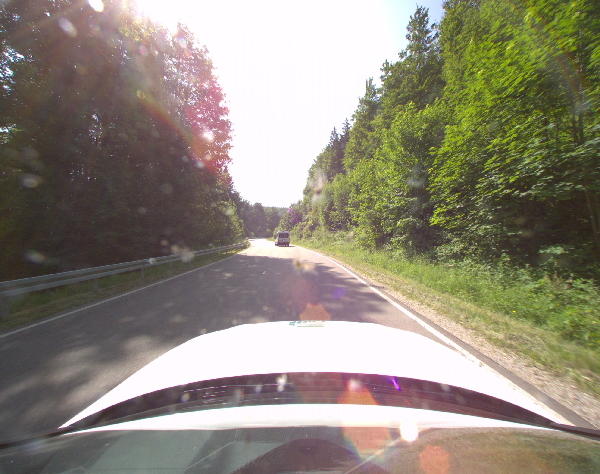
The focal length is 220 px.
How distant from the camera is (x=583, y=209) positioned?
220 inches

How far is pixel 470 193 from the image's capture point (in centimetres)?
711

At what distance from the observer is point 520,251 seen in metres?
6.67

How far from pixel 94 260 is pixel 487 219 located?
61.4ft

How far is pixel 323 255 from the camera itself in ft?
60.3

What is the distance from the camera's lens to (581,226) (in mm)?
5845

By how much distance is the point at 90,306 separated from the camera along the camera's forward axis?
213 inches

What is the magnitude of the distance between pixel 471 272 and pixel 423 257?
3.35 metres

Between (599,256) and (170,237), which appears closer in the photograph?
(599,256)

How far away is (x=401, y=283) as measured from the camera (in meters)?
6.93

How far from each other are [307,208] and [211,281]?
63491 mm

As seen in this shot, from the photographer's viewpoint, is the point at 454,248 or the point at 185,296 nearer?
the point at 185,296

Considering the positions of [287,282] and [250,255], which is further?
[250,255]

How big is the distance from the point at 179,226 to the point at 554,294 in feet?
64.9

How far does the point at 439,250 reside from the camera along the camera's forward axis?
373 inches

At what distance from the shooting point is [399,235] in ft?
42.6

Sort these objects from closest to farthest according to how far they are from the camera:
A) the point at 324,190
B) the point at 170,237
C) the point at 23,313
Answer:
the point at 23,313, the point at 170,237, the point at 324,190

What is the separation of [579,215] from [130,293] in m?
12.5

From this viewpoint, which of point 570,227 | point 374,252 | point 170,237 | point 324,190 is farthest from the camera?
point 324,190

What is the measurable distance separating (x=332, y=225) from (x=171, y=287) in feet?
106

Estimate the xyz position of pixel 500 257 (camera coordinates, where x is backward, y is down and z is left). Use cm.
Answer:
(-661, 64, -578)

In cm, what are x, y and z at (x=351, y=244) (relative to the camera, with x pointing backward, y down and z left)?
(-2429, 89, -518)

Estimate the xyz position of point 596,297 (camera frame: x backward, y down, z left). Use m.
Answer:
(-4.19, 1.14, -5.45)
